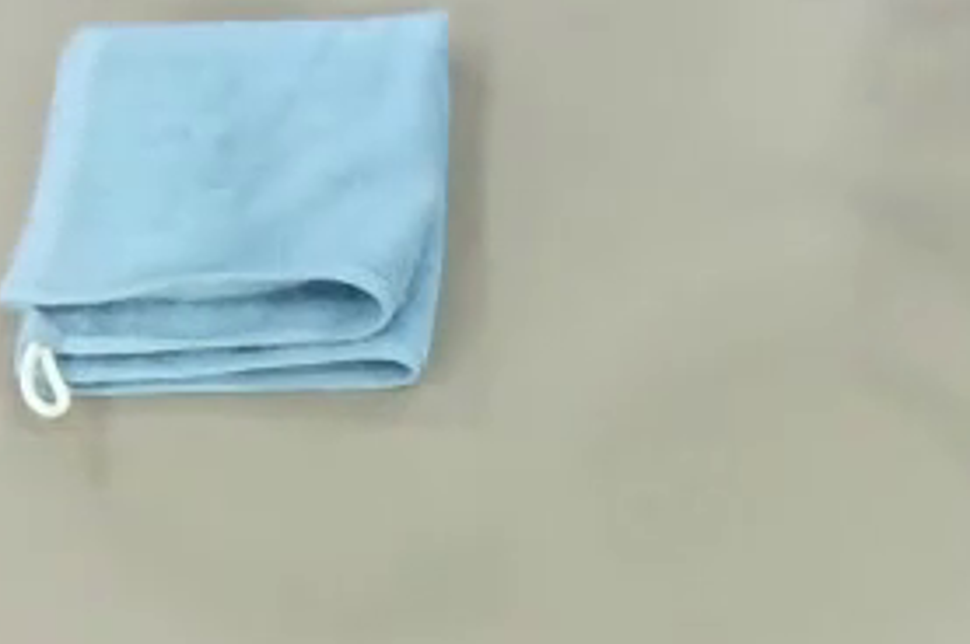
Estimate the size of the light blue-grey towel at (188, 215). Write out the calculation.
True size ≈ 17.7 cm
Edges: (30, 221), (443, 207)
Apparent size = sqrt((443 - 30)^2 + (221 - 207)^2) = 413 px
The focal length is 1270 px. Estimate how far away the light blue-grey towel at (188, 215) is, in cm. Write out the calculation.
Distance = focal length * true size / apparent size = 1270 * 17.7 / 413 = 54.4 cm
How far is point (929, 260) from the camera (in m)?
0.480
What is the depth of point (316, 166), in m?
0.530
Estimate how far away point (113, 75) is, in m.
0.565
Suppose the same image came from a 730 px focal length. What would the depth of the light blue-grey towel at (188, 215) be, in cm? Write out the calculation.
Distance = focal length * true size / apparent size = 730 * 17.7 / 413 = 31.3 cm
